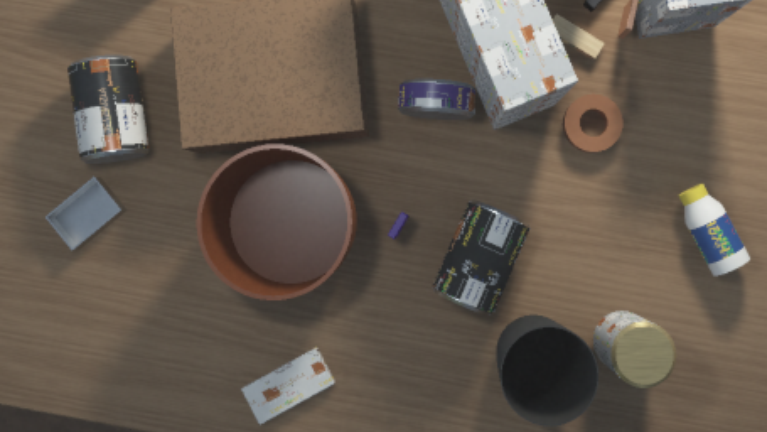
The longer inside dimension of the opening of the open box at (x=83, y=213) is 6.7cm.
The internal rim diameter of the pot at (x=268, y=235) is 15.0cm.
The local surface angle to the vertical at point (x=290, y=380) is 90°.
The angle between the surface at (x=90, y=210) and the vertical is 90°.
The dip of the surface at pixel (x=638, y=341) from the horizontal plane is 0°.
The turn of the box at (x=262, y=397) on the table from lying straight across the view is 28°.
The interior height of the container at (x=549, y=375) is 15.3cm.
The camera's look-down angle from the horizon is 86°.
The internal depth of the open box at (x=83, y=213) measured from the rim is 1.9cm.
